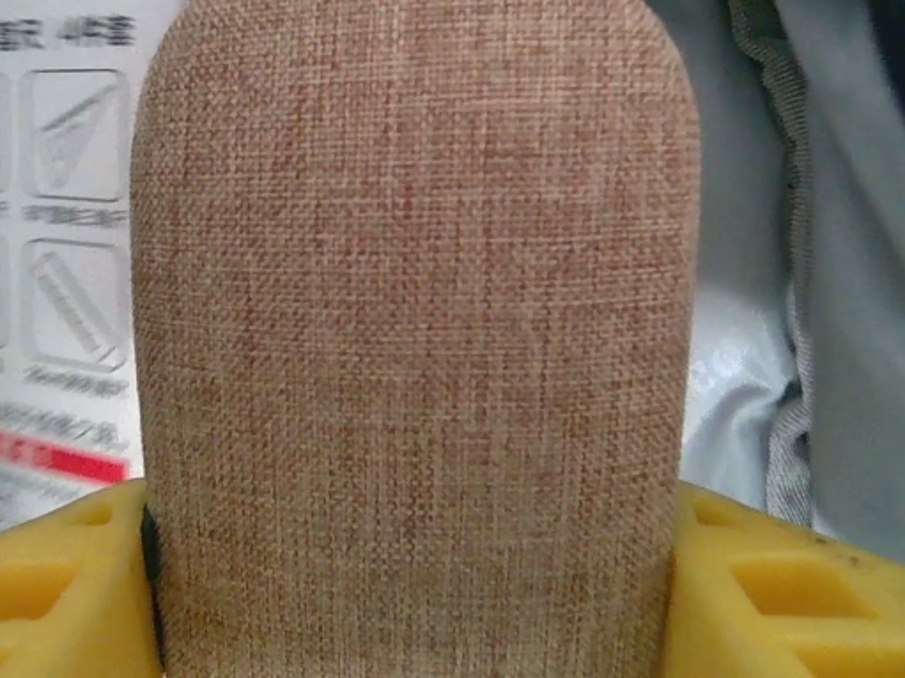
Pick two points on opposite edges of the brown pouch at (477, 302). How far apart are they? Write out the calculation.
True span ≈ 5.6 cm
Endpoints: (135, 302), (691, 302)
Span in pixels = 691 - 135 = 556 px
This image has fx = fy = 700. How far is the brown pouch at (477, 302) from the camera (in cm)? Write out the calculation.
Distance = focal length · true span / span in pixels = 700 · 5.6 / 556 = 7.1 cm
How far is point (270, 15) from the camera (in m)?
0.065
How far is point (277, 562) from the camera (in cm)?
7.0
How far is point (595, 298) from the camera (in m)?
0.064
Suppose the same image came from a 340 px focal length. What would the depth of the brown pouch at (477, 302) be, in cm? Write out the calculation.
Distance = focal length · true span / span in pixels = 340 · 5.6 / 556 = 3.4 cm
